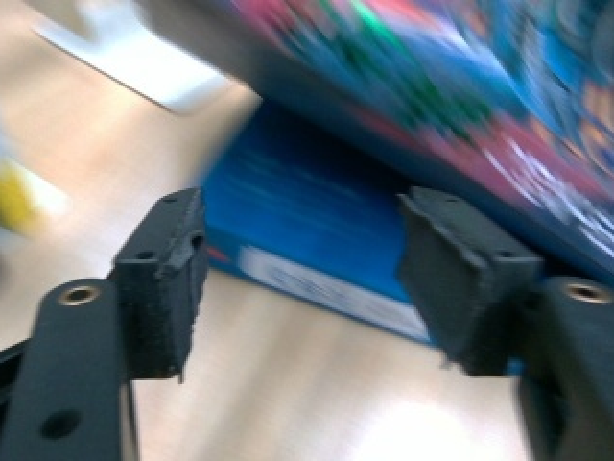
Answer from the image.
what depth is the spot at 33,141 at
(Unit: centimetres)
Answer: 22.3cm
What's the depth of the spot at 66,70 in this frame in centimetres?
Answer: 26.4cm
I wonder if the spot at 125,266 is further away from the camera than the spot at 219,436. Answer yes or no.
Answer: No
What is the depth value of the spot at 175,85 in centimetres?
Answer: 27.0cm
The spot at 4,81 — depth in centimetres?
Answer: 24.8cm
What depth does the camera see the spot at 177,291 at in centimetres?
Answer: 7.7cm
